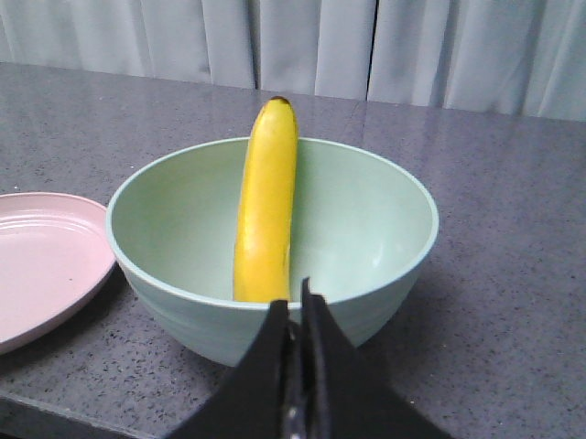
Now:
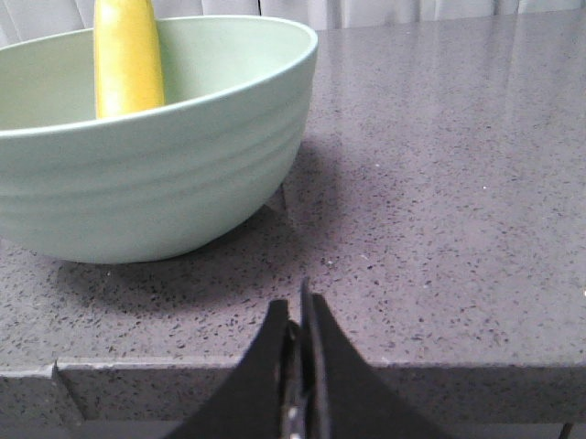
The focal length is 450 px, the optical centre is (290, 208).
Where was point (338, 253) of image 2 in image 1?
[419, 393]
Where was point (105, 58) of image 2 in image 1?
[255, 177]
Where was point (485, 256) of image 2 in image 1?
[548, 432]
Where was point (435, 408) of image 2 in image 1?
out of view
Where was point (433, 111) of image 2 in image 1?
[522, 242]
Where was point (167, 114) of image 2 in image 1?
hidden
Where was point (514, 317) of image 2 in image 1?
out of view
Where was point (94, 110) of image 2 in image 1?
[231, 201]
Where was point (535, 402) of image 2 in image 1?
out of view
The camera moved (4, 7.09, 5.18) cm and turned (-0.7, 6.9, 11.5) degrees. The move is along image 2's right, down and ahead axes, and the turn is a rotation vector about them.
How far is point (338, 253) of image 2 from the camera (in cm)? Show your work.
Match in image 1: (419, 393)
Lens distortion: small
Corrected for the turn = (419, 393) rotated by (0.7, -6.9, -11.5) degrees = (394, 358)
Parallax in y = 358 - 253 = 105 px
Pixels from centre = 358 - 208 = 150 px
Depth = (focal length * move down - pixels from centre * move ahead) / parallax = (450 * 7.09 - 150 * 5.18) / 105 = (3190.5 - 777) / 105 = 2413.5 / 105 = 23.0 cm
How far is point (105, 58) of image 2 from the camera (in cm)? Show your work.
Match in image 1: (255, 177)
Lens distortion: small
Corrected for the turn = (255, 177) rotated by (0.7, -6.9, -11.5) degrees = (194, 184)
Parallax in y = 184 - 58 = 126 px
Pixels from centre = 184 - 208 = -24 px
Depth = (focal length * move down - pixels from centre * move ahead) / parallax = (450 * 7.09 - (-24) * 5.18) / 126 = (3190.5 - (-124.32)) / 126 = 3314.82 / 126 = 26.3 cm
